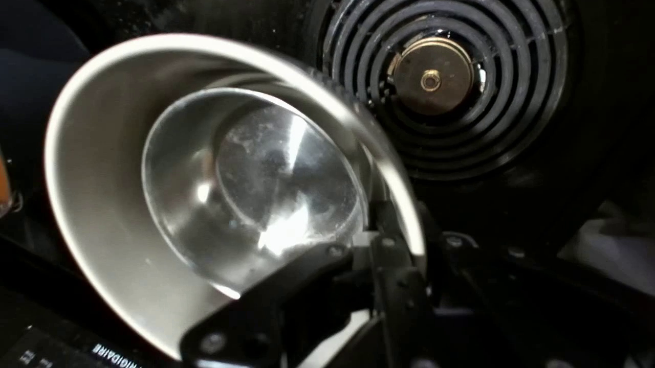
The surface at (53, 75) is more remote from the camera than the surface at (407, 26) by 8 centimeters.
Measured point to point, the surface at (407, 26) and the surface at (355, 35) are 4 centimeters apart.
The distance from the camera to the surface at (355, 35) minus the distance to the surface at (237, 255) comes out to 7 centimeters.
Along the camera's viewing axis, the surface at (45, 244) is 56 centimeters out.
